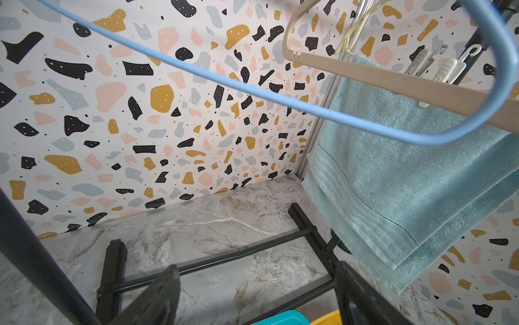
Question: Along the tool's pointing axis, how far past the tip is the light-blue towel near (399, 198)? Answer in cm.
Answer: 18.4cm ahead.

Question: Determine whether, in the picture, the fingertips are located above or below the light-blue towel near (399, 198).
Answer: In the picture, the fingertips are below the light-blue towel near (399, 198).

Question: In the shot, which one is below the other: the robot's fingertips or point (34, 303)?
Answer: Point (34, 303) appears below the robot's fingertips in the shot.

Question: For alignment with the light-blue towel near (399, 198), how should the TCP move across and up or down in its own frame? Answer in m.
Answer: It's 0.236m right and 0.087m down in the gripper's frame.

